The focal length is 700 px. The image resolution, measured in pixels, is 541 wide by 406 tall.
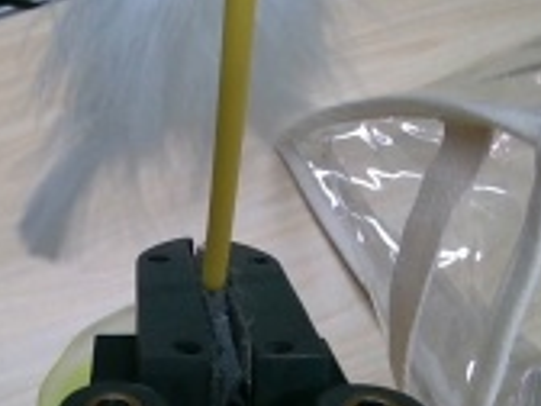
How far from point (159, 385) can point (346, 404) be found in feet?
0.072

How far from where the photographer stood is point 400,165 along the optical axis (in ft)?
1.295

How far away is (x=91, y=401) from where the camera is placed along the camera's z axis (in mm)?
72

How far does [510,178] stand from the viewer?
40.0 centimetres

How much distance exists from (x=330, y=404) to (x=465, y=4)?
424 mm

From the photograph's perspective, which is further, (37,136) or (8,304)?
(37,136)

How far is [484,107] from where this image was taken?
0.227m

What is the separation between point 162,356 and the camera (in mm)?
82

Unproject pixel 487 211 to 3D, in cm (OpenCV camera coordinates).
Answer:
(10.9, 0.5, 38.9)

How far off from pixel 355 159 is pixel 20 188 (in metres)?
0.181

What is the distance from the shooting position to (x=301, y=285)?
0.355 metres

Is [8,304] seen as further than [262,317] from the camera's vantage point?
Yes

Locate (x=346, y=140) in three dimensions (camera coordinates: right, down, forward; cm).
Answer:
(3.9, -3.3, 39.6)

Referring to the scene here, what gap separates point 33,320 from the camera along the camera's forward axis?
0.329m

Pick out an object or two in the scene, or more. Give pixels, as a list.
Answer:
- thin yellow wand (233,72)

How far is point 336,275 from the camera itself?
0.360m

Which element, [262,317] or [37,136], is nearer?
[262,317]

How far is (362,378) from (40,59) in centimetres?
25.8
